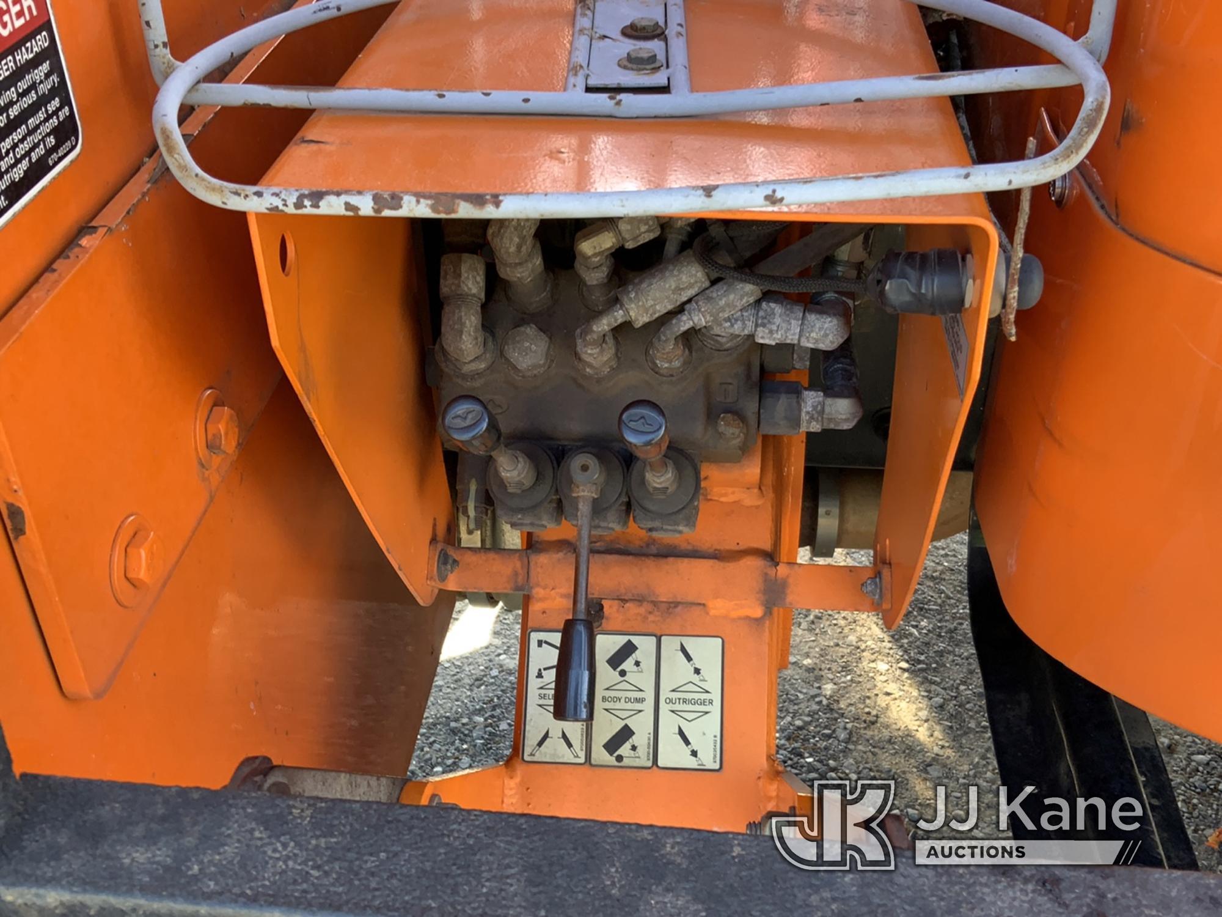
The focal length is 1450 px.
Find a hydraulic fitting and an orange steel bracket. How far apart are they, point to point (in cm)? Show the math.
Hydraulic fitting: pixel (464, 314), depth ≈ 96.1 cm
Orange steel bracket: pixel (932, 406), depth ≈ 91.9 cm
Gap across the image ≈ 30.7 cm
Depth gap = 96.1 - 91.9 = 4.2 cm
Straight-line distance = sqrt(gap across the image^2 + depth gap^2) = sqrt(30.7^2 + 4.2^2) = 31.0 cm
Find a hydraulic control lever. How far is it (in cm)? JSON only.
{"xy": [579, 621], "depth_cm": 96.7}
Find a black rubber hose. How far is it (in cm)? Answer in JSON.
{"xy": [770, 279], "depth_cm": 88.3}
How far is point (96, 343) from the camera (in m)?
0.747
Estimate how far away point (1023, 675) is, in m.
1.227
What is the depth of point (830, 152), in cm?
76.0
